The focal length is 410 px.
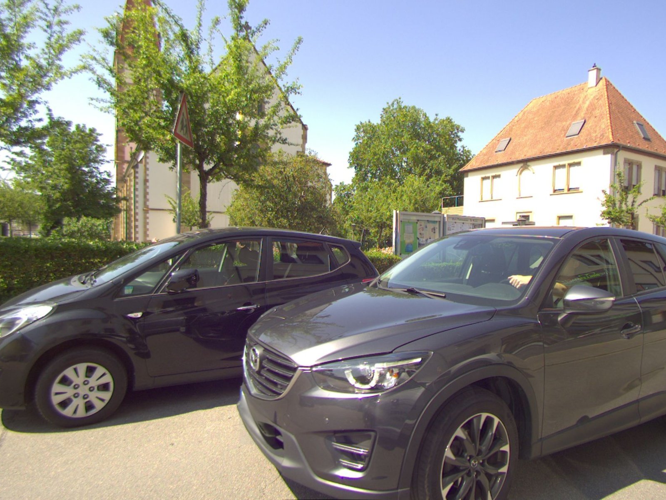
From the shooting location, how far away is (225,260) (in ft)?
17.0

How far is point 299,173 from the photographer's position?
17462 millimetres

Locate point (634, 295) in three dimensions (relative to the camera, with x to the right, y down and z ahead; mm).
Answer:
(2220, 322, 3014)

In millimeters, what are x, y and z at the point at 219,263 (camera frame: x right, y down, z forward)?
(-1434, 163, 5197)

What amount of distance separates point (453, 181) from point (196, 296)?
5788cm

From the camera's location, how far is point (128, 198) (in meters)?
38.1

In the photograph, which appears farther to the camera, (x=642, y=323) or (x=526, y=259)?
(x=526, y=259)

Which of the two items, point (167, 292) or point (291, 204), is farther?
point (291, 204)

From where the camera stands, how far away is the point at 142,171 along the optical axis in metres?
33.7

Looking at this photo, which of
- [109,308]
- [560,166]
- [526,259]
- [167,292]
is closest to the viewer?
[109,308]

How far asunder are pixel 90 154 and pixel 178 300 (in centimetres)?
4262

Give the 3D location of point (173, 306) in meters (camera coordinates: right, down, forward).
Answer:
(-1.39, 0.47, 3.55)

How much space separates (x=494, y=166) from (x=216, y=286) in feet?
110

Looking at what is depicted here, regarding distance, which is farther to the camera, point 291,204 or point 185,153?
point 291,204

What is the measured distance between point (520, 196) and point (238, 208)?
905 inches

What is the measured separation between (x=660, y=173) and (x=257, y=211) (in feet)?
101

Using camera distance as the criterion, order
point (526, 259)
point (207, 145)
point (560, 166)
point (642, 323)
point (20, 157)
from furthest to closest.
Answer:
1. point (20, 157)
2. point (560, 166)
3. point (207, 145)
4. point (526, 259)
5. point (642, 323)

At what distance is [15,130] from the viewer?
572cm

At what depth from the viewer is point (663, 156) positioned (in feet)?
97.0

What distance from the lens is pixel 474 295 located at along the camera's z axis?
9.67 ft

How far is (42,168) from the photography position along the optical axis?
3495 cm

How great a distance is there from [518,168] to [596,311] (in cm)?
3216

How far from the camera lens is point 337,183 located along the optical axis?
194ft
